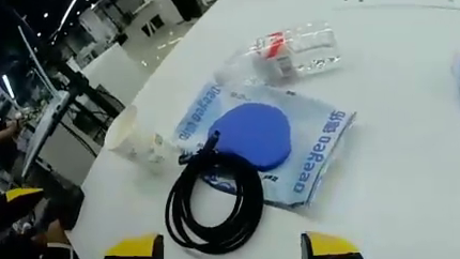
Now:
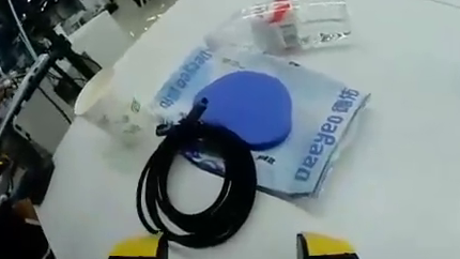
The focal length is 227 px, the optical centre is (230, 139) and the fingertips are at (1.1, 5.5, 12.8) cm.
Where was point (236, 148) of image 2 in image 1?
[246, 170]
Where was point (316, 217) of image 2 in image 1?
[315, 222]
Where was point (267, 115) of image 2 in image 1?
[270, 140]
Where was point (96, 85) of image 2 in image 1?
[123, 122]
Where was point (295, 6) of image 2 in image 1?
[288, 40]
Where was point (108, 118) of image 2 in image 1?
[136, 151]
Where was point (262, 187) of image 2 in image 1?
[268, 201]
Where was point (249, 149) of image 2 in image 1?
[257, 170]
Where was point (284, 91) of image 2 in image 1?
[283, 118]
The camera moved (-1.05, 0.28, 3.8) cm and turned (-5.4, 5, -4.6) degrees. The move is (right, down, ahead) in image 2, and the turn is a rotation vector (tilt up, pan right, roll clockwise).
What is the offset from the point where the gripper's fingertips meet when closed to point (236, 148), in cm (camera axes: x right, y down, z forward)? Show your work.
Match in image 1: (246, 170)
Lens distortion: small
With the camera's turn undone = (246, 170) rotated by (5.4, -5, 4.6) degrees = (224, 149)
Shift in x = 224 − 236 = -12 px
Pixels from centre = 224 − 230 = -6 px
Depth = (focal length × move right − pixels from centre × move ahead) ÷ shift = (227 × (-1.05) − (-6) × 3.8) ÷ (-12) = (-238.35 − (-22.8)) ÷ (-12) = -215.55 ÷ (-12) = 18.0 cm
Right of the camera = (x − centre x) × depth ÷ focal length = (236 − 230) × 18.0 ÷ 227 = 0.5 cm
Down from the camera = (y − centre y) × depth ÷ focal length = (148 − 139) × 18.0 ÷ 227 = 0.7 cm
From the fingertips = (right, down, depth) − fingertips = (0.5, 0.7, 18.0) − (1.1, 5.5, 12.8) = (-0.6, -4.8, 5.2) cm
Would the fingertips close on that exact spot? no
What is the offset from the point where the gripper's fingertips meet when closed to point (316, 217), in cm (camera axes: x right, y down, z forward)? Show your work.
Match in image 1: (315, 222)
Lens distortion: noticeable, but triangulation still works here
With the camera's turn undone = (315, 222) rotated by (5.4, -5, 4.6) degrees = (285, 202)
Shift in x = 285 − 316 = -31 px
Pixels from centre = 285 − 230 = 55 px
Depth = (focal length × move right − pixels from centre × move ahead) ÷ shift = (227 × (-1.05) − 55 × 3.8) ÷ (-31) = (-238.35 − 209) ÷ (-31) = -447.35 ÷ (-31) = 14.4 cm
Right of the camera ≈ 6.0 cm
Down from the camera ≈ 5.5 cm
From the fingertips = (right, down, depth) − fingertips = (6.0, 5.5, 14.4) − (1.1, 5.5, 12.8) = (4.9, 0.0, 1.6) cm
Would the fingertips close on that exact spot? no
